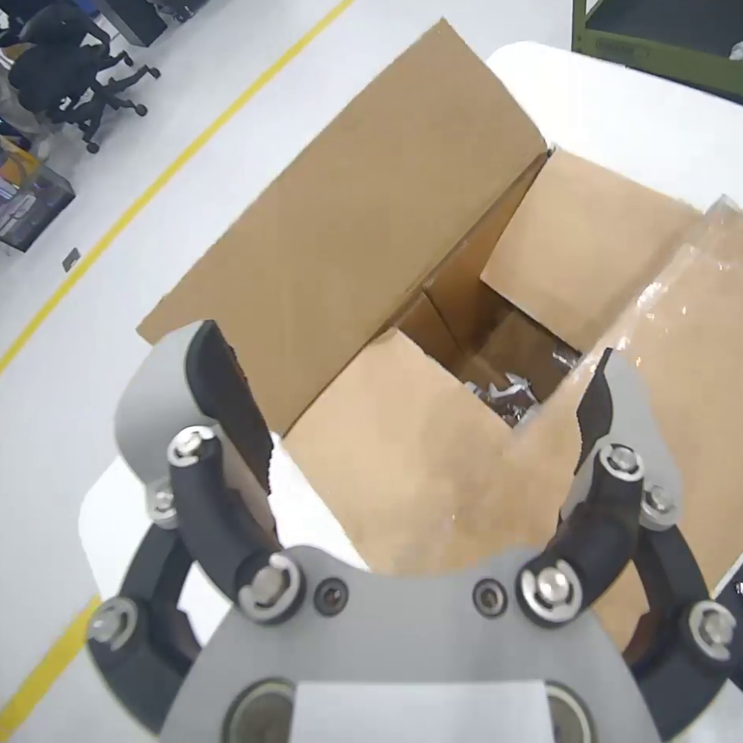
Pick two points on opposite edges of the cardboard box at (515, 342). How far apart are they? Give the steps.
True size ≈ 31.1 cm
Edges: (356, 547), (638, 185)
Size in pixels = √((638 − 356)² + (547 − 185)²) = 459 px
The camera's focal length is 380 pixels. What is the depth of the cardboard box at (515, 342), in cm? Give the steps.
Depth = focal length × true size ÷ size in pixels = 380 × 31.1 ÷ 459 = 25.7 cm
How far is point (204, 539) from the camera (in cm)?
6.6
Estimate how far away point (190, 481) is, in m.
0.072
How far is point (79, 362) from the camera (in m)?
1.545
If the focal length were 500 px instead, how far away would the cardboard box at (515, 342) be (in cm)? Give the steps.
Depth = focal length × true size ÷ size in pixels = 500 × 31.1 ÷ 459 = 33.9 cm
